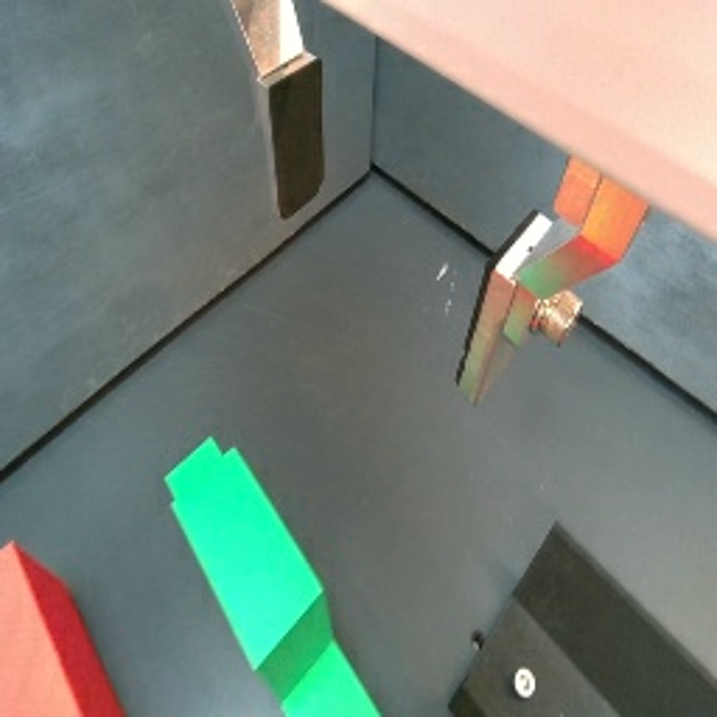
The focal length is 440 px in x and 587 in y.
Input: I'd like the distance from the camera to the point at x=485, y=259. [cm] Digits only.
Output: 38.3
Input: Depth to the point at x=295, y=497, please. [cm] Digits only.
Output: 28.2
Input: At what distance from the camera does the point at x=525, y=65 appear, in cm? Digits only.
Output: 6.2
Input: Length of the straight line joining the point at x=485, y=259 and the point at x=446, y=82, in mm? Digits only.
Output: 122
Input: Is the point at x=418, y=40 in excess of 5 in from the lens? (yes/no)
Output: no
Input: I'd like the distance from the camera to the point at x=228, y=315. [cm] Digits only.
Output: 36.0
